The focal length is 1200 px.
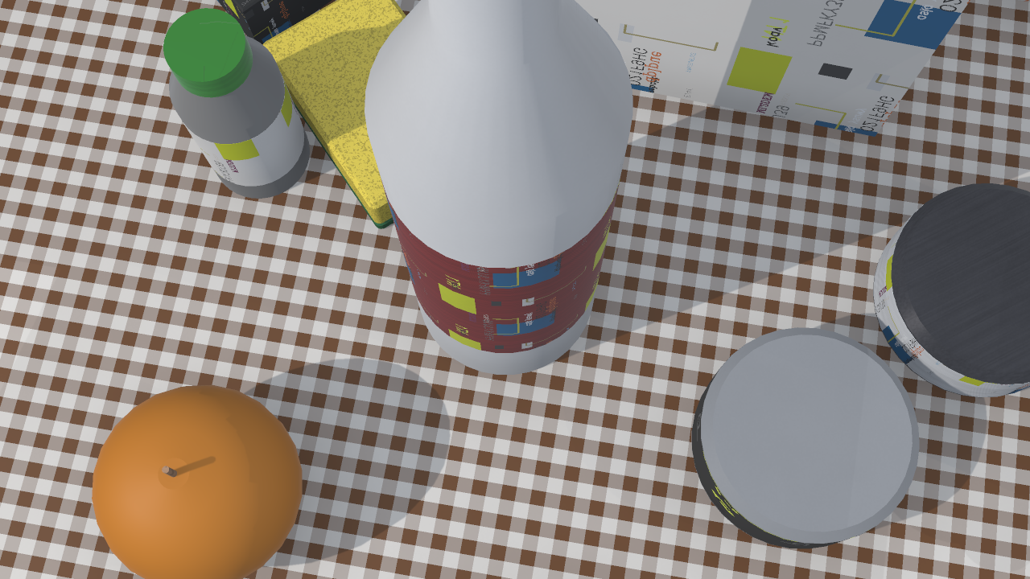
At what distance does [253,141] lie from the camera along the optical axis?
0.475 metres

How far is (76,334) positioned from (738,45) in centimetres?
30.3

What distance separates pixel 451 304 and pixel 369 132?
0.323 ft

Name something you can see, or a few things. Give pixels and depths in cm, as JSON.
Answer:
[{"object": "bottle", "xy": [235, 104], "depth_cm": 45.4}]

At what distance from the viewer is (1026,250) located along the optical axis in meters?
0.485

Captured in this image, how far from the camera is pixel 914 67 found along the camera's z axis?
1.552ft

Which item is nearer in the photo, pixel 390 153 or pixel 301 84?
pixel 390 153

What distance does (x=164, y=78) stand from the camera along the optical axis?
0.547m

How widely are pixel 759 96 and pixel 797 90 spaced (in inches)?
0.72

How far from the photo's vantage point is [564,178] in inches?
12.62

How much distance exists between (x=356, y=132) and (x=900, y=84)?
225 mm

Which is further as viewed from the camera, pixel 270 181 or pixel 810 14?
pixel 270 181

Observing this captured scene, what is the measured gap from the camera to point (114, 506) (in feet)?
1.403

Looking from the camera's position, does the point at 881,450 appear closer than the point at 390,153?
No

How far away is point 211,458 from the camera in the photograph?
1.402 feet

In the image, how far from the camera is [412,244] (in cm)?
38.0

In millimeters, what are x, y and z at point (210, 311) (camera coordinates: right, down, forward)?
(-131, 9, 515)

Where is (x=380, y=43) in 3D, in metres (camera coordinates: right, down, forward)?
(-0.058, -0.107, 0.520)
